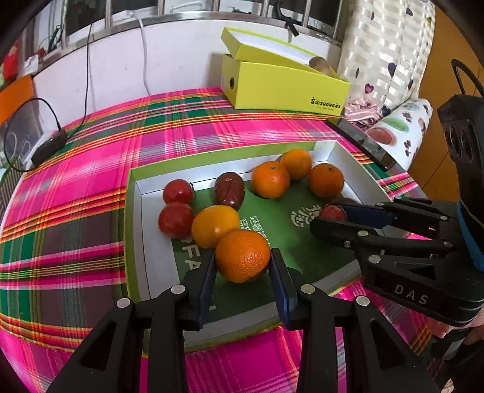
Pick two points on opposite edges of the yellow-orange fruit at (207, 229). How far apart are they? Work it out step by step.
Actual size: about 3.7 cm
Edge pixels: (193, 240), (234, 209)
Size in pixels = sqrt((234 - 193)^2 + (240 - 209)^2) = 51 px
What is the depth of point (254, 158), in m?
0.189
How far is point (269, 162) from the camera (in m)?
0.170
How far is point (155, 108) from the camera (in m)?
0.312
